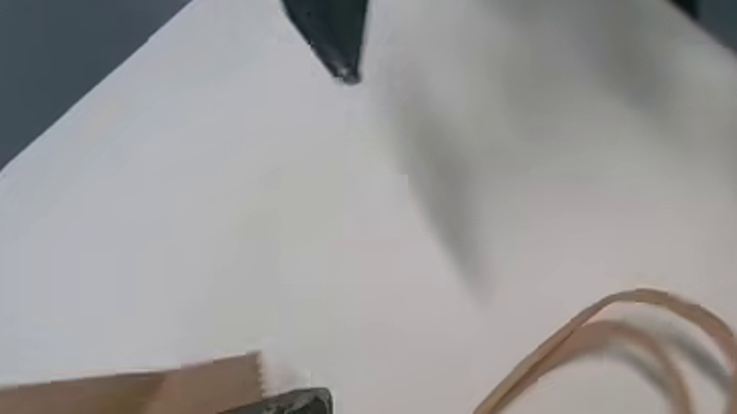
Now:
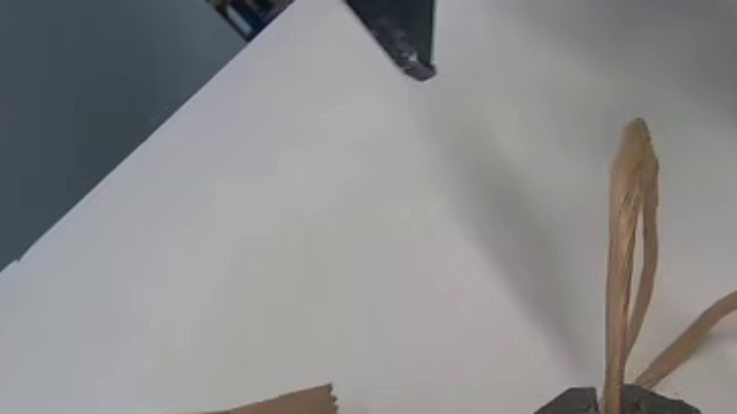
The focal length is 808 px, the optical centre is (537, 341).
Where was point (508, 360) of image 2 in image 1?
[421, 332]
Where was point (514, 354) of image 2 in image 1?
[426, 327]
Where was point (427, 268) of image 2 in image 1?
[359, 239]
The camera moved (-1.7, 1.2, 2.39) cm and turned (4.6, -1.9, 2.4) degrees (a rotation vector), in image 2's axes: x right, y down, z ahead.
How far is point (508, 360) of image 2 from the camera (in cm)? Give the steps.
In image 1: (421, 332)
Lens distortion: small
Corrected for the turn = (421, 332) rotated by (-4.6, 1.9, -2.4) degrees = (449, 401)
Disparity in x = 449 - 508 = -59 px
Pixels from centre = 449 - 537 = -88 px
Depth = (focal length * move right - pixels from centre * move ahead) / disparity = (808 * (-1.7) - (-88) * 2.39) / (-59) = (-1373.6 - (-210.32)) / (-59) = -1163.28 / (-59) = 19.7 cm
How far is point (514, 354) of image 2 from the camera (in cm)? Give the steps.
In image 1: (426, 327)
Lens distortion: small
Corrected for the turn = (426, 327) rotated by (-4.6, 1.9, -2.4) degrees = (454, 396)
Disparity in x = 454 - 514 = -60 px
Pixels from centre = 454 - 537 = -83 px
Depth = (focal length * move right - pixels from centre * move ahead) / disparity = (808 * (-1.7) - (-83) * 2.39) / (-60) = (-1373.6 - (-198.37)) / (-60) = -1175.23 / (-60) = 19.6 cm
